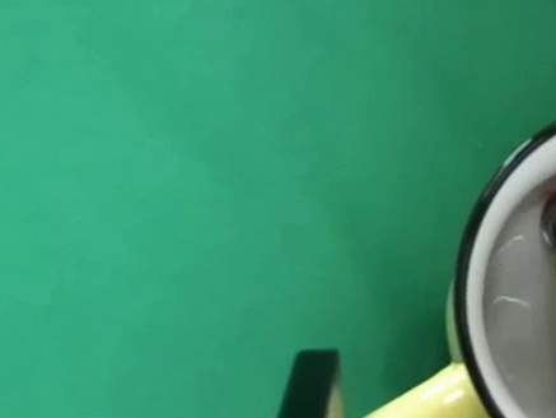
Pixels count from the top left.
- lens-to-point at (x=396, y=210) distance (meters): 0.294
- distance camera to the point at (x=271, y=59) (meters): 0.305
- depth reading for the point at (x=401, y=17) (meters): 0.304
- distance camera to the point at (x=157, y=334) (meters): 0.294
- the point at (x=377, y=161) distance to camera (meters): 0.297
